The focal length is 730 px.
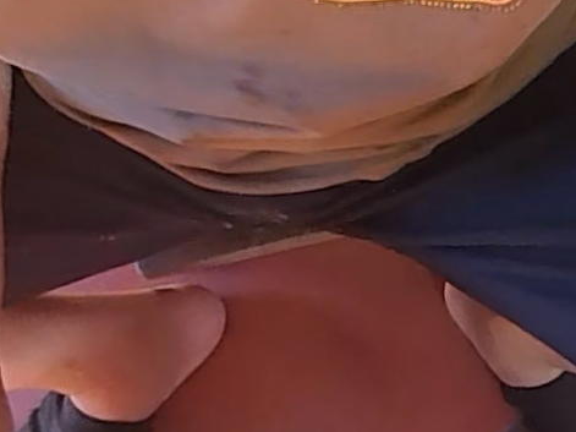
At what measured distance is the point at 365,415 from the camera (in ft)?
1.973

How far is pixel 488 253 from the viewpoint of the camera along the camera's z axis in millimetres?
355

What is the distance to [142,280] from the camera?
56.7 cm

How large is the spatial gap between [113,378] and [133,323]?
0.037 metres

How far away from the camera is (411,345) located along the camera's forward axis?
0.613 m

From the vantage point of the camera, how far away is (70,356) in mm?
502

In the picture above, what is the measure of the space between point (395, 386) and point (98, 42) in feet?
1.347

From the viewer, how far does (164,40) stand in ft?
0.929

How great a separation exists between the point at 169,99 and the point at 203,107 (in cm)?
1.4

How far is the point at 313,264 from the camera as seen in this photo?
0.654 m

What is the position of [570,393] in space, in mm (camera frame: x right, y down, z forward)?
(206, 129, 510)

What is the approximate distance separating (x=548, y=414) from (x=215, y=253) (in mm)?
271

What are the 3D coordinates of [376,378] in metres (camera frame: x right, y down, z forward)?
(0.076, 0.133, 0.611)

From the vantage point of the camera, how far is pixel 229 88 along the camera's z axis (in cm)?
29.7

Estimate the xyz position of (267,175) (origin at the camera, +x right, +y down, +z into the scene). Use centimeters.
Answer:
(-0.8, -2.1, 37.7)

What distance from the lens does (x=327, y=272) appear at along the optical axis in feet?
2.133
